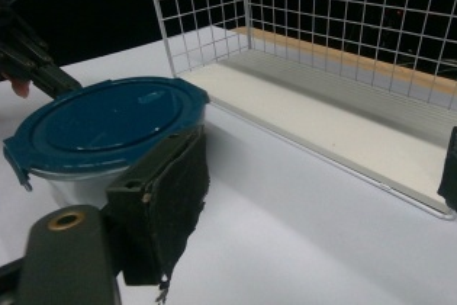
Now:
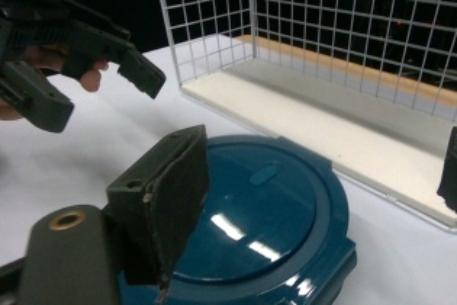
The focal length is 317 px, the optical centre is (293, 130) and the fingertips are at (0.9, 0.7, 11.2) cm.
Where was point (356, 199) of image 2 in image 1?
[348, 187]
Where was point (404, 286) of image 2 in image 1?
[397, 273]
